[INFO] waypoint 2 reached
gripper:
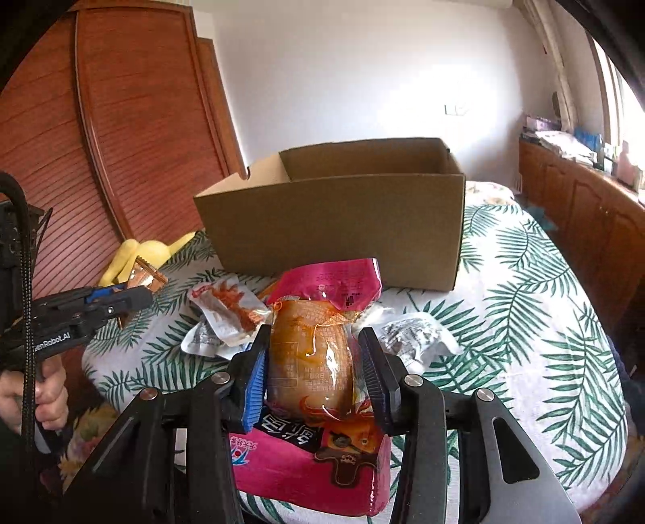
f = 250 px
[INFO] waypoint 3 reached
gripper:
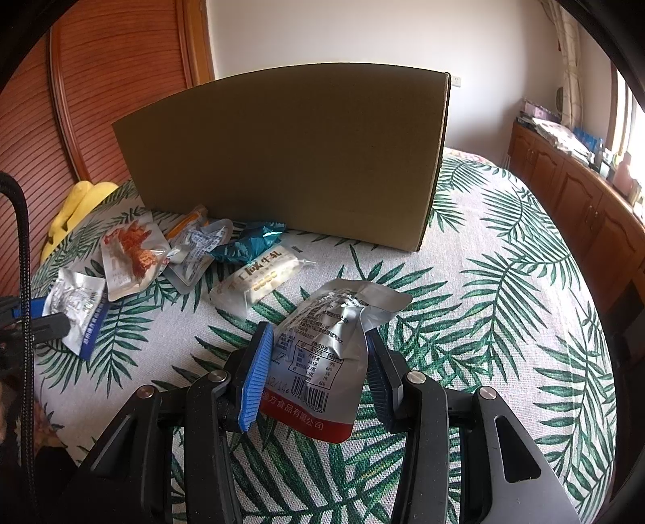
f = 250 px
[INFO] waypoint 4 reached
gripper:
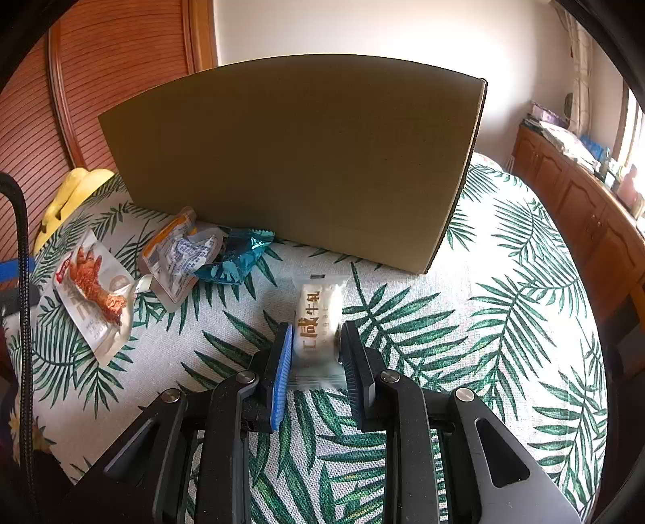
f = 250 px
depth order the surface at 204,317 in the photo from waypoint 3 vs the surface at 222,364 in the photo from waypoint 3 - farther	The surface at 204,317 in the photo from waypoint 3.
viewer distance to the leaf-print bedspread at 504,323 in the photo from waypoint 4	4.9 inches.
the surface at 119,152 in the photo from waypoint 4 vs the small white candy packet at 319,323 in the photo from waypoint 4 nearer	The small white candy packet at 319,323 in the photo from waypoint 4.
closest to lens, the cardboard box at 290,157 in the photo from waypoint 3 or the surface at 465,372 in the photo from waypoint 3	The surface at 465,372 in the photo from waypoint 3.
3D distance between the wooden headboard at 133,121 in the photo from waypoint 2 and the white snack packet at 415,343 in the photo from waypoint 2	44.2 inches.
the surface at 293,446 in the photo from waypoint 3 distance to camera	3.5 inches.
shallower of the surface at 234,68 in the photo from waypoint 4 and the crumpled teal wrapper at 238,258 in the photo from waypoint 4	The surface at 234,68 in the photo from waypoint 4.
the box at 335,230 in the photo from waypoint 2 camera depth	9.1 inches.
